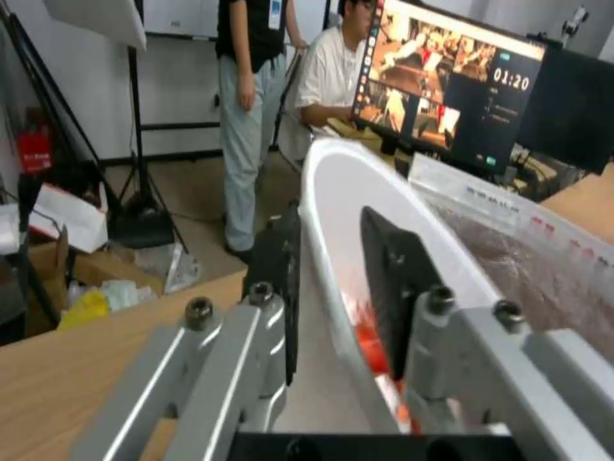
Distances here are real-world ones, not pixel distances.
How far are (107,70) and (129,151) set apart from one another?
488 mm

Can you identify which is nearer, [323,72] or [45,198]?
[45,198]

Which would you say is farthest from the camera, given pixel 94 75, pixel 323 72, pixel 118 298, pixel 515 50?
pixel 94 75

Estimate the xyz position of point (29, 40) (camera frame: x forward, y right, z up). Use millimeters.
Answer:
(1844, -1661, 849)

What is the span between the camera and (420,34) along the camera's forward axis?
4.000 ft

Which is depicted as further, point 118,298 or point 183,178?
point 183,178

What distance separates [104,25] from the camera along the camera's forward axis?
1.272 m

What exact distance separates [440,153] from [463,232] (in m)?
1.051

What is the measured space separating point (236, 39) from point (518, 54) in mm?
1256

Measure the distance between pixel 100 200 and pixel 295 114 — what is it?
1.232 meters

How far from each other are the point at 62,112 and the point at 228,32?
1427 mm

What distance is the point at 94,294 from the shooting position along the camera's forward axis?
1211mm

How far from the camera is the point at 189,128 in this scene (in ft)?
8.462

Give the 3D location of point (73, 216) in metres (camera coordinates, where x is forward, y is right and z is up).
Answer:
(1.477, -1.121, 0.047)

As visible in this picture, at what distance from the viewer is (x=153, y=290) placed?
4.941ft

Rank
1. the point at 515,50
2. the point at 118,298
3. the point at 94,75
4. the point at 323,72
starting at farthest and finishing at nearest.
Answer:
the point at 94,75, the point at 323,72, the point at 118,298, the point at 515,50

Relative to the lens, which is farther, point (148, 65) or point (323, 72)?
point (148, 65)

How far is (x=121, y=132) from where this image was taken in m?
2.486

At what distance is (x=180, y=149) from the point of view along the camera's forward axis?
2763 millimetres

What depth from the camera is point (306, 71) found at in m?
1.827

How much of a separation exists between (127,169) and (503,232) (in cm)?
282.7

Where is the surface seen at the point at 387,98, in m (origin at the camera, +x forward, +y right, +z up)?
(1.272, 0.329, 0.402)

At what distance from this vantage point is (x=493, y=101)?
1.162m
